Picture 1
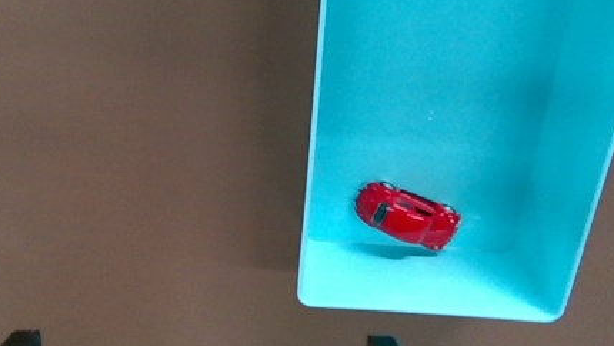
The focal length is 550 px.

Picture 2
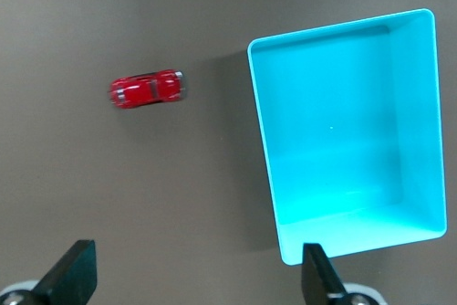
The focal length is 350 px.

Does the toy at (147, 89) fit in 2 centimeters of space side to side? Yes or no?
no

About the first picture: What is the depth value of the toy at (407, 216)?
The camera is 50.3 centimeters from the toy at (407, 216).

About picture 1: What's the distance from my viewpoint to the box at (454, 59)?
It's 48.6 centimeters away.

